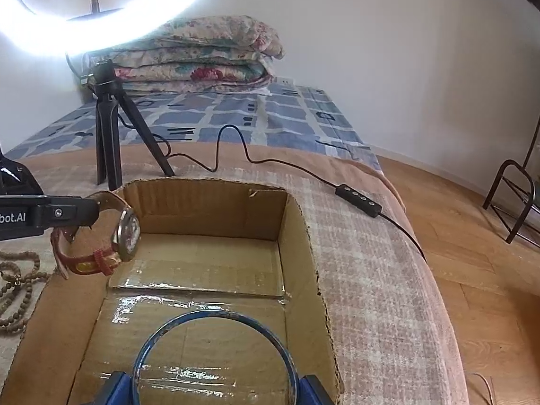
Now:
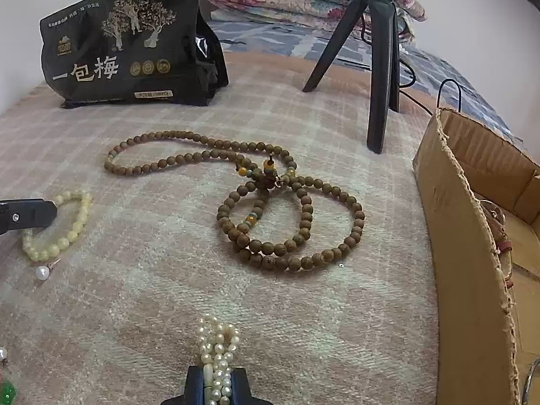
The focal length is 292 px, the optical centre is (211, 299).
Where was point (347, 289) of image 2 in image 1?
hidden
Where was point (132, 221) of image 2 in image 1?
out of view
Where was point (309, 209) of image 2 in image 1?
[28, 295]
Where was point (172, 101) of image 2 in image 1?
hidden
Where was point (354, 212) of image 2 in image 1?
hidden
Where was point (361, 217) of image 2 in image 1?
hidden
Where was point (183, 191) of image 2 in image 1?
out of view
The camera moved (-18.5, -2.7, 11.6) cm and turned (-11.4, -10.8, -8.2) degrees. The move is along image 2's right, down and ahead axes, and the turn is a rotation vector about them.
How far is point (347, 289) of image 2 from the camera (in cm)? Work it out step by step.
In image 1: hidden, so can't triangulate
Estimated depth ≈ 13.7 cm
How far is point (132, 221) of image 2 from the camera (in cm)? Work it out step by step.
In image 1: out of view, so can't triangulate
Estimated depth ≈ 17.3 cm
